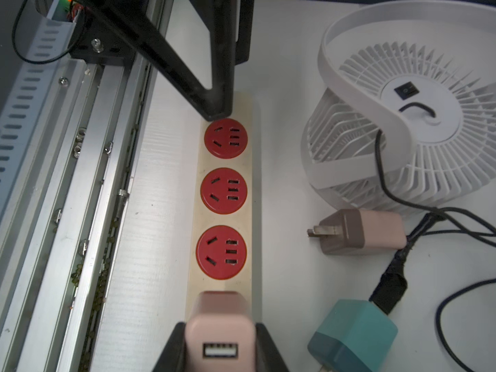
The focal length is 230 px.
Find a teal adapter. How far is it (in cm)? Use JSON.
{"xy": [355, 342], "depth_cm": 14.2}
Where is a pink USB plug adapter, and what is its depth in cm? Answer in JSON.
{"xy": [220, 321], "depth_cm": 7.8}
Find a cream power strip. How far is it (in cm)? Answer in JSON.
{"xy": [224, 160], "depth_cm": 19.2}
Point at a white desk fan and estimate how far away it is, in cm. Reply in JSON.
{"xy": [423, 143], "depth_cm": 15.7}
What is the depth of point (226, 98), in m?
0.113
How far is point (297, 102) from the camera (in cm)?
24.5
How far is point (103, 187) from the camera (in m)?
0.214
